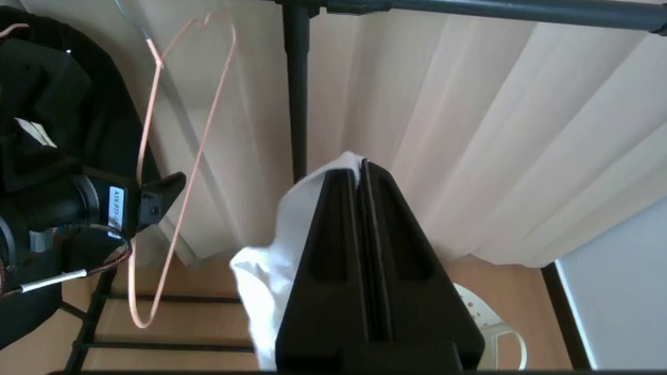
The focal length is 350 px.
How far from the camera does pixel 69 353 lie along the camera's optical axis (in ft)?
3.77

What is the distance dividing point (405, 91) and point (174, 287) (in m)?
1.14

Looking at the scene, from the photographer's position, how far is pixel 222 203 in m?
0.93

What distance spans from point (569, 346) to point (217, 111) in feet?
4.67

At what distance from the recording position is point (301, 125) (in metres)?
0.39

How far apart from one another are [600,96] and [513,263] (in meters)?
0.89

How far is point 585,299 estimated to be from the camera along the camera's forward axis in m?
1.18

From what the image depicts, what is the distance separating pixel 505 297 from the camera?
53.90 inches

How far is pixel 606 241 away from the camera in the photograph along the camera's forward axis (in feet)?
3.64

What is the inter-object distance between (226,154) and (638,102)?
0.86 m

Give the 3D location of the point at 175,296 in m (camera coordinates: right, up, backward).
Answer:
(-0.590, -0.409, -1.282)

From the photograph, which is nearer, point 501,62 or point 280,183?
point 501,62

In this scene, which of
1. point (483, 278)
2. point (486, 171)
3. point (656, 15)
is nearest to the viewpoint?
point (656, 15)

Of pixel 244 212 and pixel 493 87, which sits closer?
pixel 493 87

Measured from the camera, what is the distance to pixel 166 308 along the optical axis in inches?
49.38

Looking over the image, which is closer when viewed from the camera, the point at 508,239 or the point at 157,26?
the point at 157,26

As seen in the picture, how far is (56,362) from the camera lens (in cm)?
112.6

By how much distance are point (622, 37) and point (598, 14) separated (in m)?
0.38

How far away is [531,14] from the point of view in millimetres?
277

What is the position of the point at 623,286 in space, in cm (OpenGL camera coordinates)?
(88.3, -30.1, -104.2)

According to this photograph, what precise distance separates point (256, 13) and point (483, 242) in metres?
1.05

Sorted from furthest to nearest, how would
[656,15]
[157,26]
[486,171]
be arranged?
[486,171] > [157,26] > [656,15]

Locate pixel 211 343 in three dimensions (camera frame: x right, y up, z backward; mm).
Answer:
(-426, -548, -1202)
